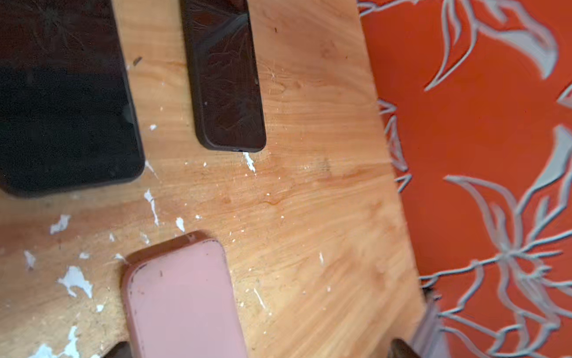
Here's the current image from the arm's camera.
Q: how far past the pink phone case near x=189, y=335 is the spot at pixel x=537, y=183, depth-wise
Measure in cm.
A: 34.7 cm.
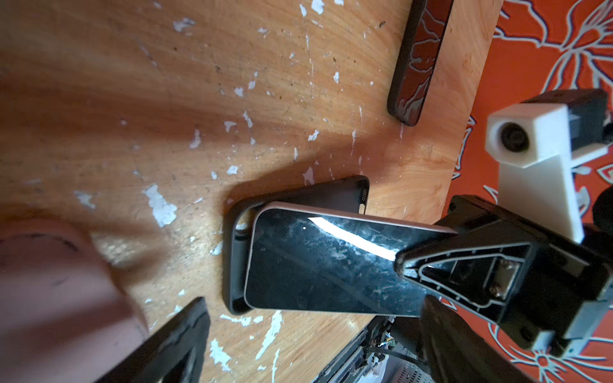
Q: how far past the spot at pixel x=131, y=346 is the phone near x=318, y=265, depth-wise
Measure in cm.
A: 4.2 cm.
